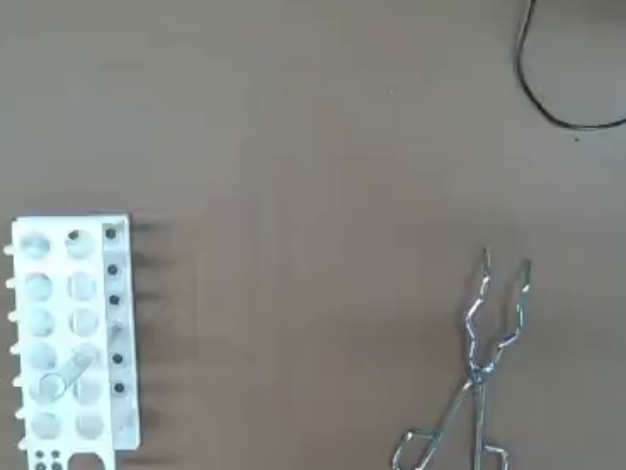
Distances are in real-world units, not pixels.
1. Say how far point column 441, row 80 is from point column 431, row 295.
0.193 m
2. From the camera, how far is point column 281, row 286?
0.606 m
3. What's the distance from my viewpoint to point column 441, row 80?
0.597 m
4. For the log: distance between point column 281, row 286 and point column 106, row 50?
0.260 m
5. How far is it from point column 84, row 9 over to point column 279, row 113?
0.192 m
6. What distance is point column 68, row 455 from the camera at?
0.511 m
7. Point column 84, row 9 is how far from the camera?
0.577 m
